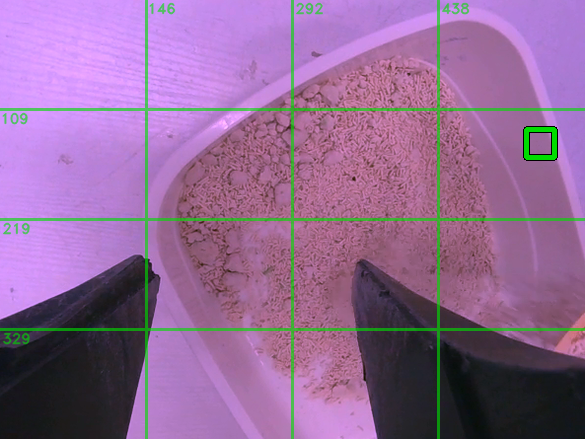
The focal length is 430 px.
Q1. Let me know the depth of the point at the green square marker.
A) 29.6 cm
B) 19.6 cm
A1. A

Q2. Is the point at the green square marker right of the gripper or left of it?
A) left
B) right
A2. B

